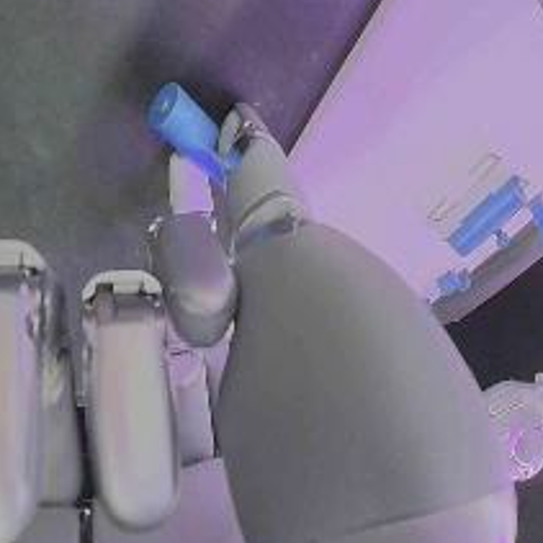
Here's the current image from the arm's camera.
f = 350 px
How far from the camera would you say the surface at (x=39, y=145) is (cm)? 10.6 centimeters
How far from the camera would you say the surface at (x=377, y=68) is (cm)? 12.5 centimeters
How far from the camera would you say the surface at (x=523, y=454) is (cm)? 30.7 centimeters
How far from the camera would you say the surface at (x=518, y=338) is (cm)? 79.3 centimeters
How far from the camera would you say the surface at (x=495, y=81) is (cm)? 14.5 centimeters
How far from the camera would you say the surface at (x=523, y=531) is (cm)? 78.8 centimeters
